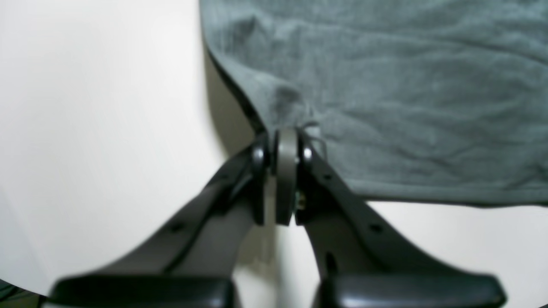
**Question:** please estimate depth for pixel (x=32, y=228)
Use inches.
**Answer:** 5.5

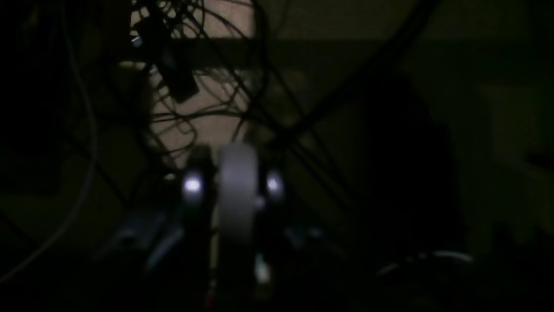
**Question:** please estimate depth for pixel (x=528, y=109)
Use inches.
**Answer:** 30.6

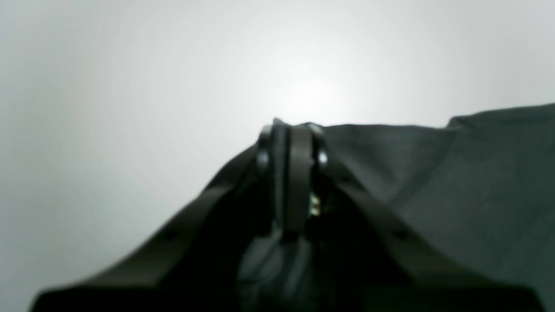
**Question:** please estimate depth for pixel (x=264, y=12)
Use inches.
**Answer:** 5.9

